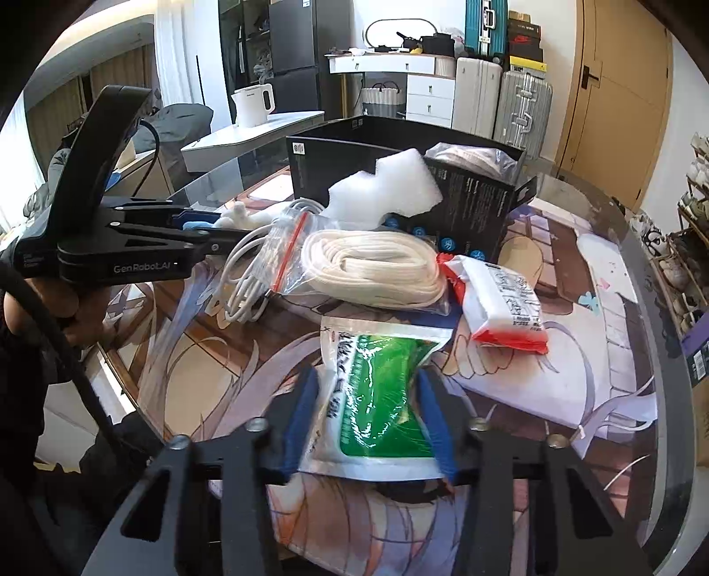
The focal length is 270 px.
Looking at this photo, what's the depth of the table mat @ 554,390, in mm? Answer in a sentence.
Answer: The range from the camera to the table mat @ 554,390 is 123 mm.
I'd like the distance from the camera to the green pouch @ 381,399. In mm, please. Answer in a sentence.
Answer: The estimated depth of the green pouch @ 381,399 from the camera is 106 mm.
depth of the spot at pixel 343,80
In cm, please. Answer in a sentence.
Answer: Seen from the camera, the spot at pixel 343,80 lies at a depth of 169.7 cm.
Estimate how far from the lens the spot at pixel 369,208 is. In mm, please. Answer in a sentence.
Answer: From where the picture was taken, the spot at pixel 369,208 is about 161 mm away.
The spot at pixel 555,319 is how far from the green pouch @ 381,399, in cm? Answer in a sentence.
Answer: The 3D distance between the green pouch @ 381,399 and the spot at pixel 555,319 comes to 13.6 cm.
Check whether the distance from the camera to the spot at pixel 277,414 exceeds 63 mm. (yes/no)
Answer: Yes
